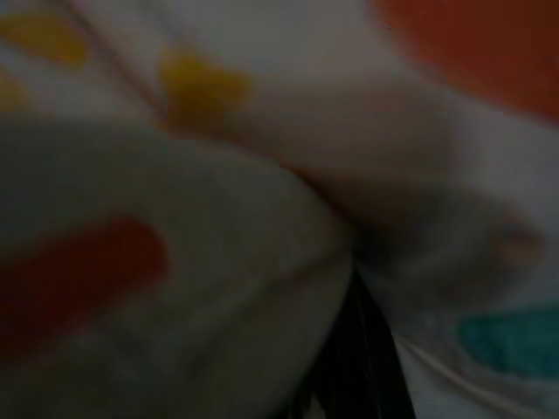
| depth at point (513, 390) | 72 mm |
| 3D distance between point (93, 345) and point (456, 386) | 94 mm |
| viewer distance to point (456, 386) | 80 mm |
